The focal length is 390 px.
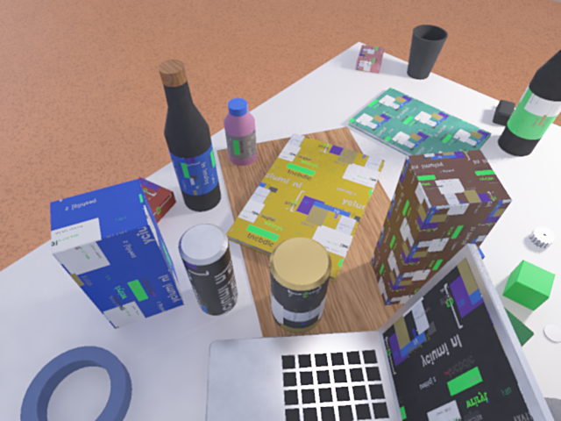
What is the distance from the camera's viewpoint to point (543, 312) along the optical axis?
507 mm

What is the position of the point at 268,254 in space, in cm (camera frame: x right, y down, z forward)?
(-1.7, 6.3, 56.0)

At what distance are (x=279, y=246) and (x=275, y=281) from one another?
0.039 meters

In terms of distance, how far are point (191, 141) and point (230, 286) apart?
19.1 cm

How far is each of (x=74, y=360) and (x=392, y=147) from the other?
57.8 centimetres

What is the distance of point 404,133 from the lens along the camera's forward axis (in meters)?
0.713

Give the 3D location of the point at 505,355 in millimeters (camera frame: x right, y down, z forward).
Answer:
(164, 106, 286)

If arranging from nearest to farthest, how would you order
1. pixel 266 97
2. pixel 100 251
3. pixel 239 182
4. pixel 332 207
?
pixel 100 251 → pixel 332 207 → pixel 239 182 → pixel 266 97

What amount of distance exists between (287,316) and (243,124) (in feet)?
1.015

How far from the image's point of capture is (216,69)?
2.041 metres

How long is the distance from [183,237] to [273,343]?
16.9 centimetres

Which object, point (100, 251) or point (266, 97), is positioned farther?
point (266, 97)

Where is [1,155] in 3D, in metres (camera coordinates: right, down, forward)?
(-1.167, -0.229, 1.638)

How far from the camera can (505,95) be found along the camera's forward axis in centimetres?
189.9

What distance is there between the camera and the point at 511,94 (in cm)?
190.4

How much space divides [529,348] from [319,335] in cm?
25.7

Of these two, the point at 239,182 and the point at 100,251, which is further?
the point at 239,182

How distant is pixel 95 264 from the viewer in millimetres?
390

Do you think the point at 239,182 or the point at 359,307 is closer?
the point at 359,307

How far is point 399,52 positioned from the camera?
84.52 inches

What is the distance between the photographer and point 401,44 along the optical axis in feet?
7.215

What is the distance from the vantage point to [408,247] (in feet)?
1.360

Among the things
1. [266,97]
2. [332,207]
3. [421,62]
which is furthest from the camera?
[266,97]
